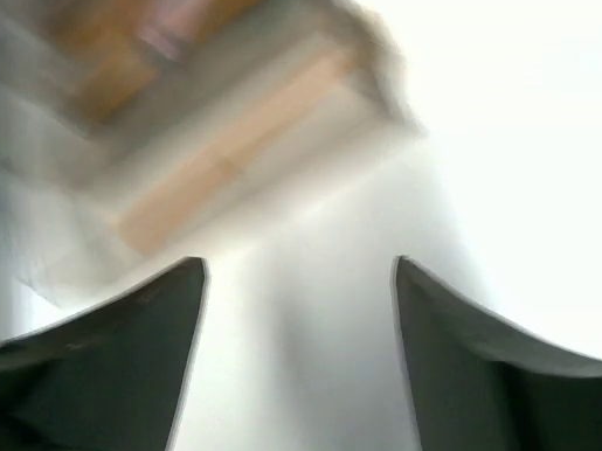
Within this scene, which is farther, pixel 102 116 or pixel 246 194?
pixel 102 116

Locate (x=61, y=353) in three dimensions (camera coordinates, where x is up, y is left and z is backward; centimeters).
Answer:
(-2.0, 3.8, -7.4)

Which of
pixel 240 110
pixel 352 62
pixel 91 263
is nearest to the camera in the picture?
pixel 352 62

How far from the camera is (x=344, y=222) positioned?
0.260m

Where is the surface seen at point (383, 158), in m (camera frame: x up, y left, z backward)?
(0.038, -0.047, -0.256)

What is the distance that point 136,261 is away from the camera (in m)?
0.309

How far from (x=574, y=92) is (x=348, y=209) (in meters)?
0.130

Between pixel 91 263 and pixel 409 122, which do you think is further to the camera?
pixel 91 263

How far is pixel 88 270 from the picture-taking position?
323 mm

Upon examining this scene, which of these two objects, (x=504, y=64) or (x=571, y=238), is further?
(x=504, y=64)

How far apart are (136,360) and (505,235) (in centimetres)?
19.3

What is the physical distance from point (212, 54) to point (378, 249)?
6.78 inches

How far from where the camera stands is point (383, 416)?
9.43 inches

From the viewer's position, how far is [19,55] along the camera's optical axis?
37.4 centimetres

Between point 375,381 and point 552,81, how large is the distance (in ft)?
0.596

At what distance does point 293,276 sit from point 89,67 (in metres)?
0.227

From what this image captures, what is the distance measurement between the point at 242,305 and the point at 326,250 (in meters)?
0.062

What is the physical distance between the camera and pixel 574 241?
0.216m

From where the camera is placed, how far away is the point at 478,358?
7.2cm

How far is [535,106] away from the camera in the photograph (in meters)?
0.229

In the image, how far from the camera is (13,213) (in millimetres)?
356

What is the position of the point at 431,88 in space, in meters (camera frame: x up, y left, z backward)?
(0.076, -0.073, -0.250)

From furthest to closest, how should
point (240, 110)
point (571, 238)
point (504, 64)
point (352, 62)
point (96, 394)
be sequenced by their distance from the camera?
point (240, 110), point (352, 62), point (504, 64), point (571, 238), point (96, 394)
